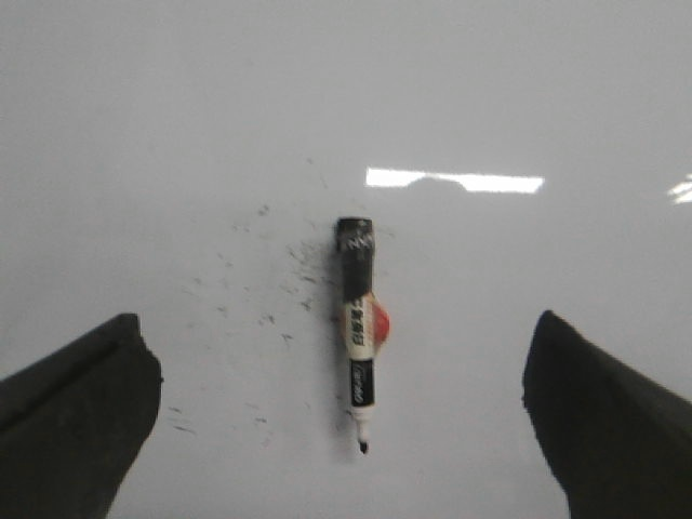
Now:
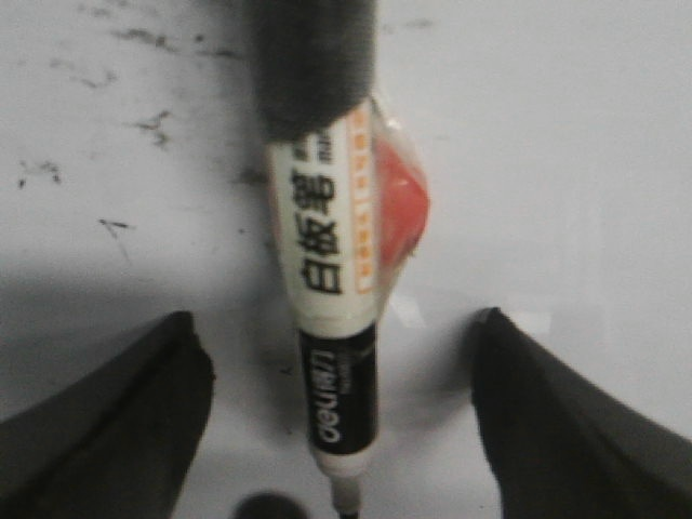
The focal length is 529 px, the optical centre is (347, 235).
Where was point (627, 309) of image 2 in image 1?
[468, 367]
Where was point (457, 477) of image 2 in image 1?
[417, 452]
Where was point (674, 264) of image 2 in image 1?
[479, 348]
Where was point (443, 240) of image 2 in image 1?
[399, 341]
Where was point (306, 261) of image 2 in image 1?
[353, 334]
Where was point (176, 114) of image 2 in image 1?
[315, 301]
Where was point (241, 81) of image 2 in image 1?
[335, 291]
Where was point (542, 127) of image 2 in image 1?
[425, 302]
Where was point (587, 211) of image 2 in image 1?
[445, 329]
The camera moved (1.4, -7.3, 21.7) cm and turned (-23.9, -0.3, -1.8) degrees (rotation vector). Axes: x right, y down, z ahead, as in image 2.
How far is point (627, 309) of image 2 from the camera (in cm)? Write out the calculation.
Match in image 1: (468, 367)
Lens distortion: small
Without the rotation = (468, 367) rotated by (23.9, 0.3, 1.8) degrees = (468, 147)
Parallax in y = 147 − 309 = -162 px
Pixels from centre = 147 − 235 = -88 px
Depth = (focal length × move down − pixels from centre × move ahead) / parallax = (529 × (-7.3) − (-88) × 21.7) / (-162) = (-3861.7 − (-1909.6)) / (-162) = -1952.1 / (-162) = 12.0 cm
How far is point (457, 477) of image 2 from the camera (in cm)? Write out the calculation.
Match in image 1: (417, 452)
Lens distortion: small
Without the rotation = (417, 452) rotated by (23.9, 0.3, 1.8) degrees = (411, 222)
Parallax in y = 222 − 477 = -255 px
Pixels from centre = 222 − 235 = -13 px
Depth = (focal length × move down − pixels from centre × move ahead) / parallax = (529 × (-7.3) − (-13) × 21.7) / (-255) = (-3861.7 − (-282.1)) / (-255) = -3579.6 / (-255) = 14.0 cm
